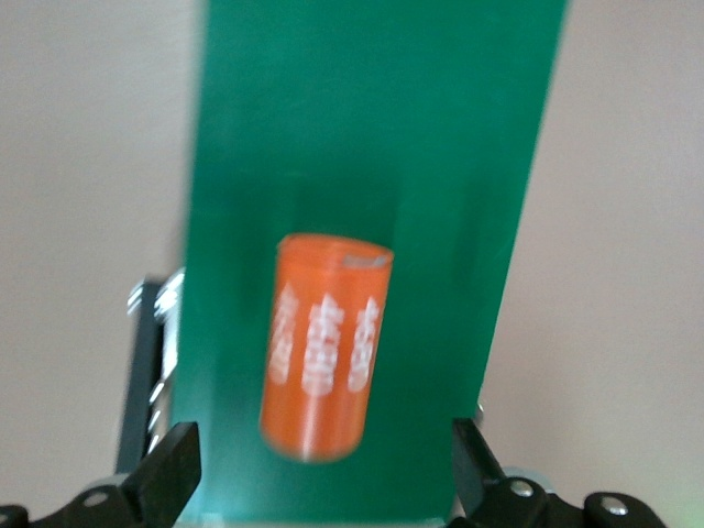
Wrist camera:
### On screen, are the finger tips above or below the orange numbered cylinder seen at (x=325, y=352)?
below

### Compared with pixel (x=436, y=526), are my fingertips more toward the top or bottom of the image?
top

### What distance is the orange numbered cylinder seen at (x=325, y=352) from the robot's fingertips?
0.03 meters

